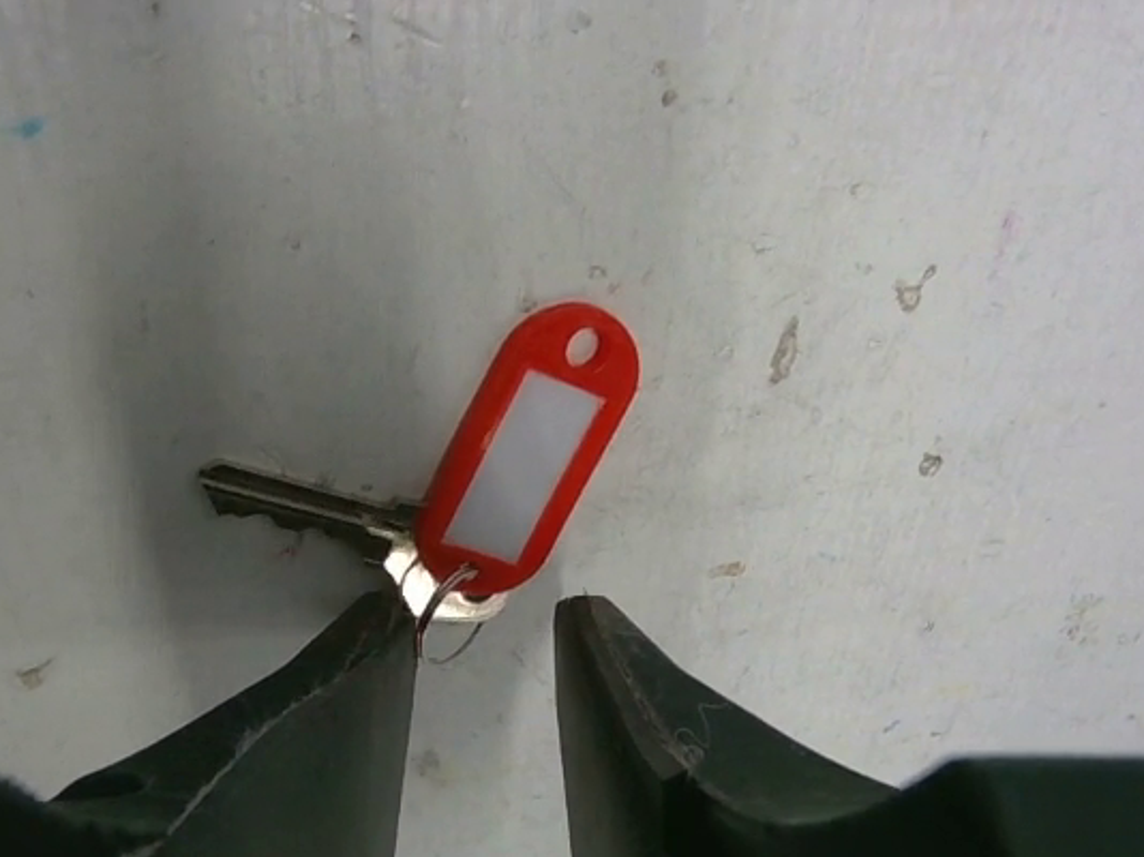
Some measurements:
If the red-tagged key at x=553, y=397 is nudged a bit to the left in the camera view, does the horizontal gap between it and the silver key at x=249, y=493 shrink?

yes

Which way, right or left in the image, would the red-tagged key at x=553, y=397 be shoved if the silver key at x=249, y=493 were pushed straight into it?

right

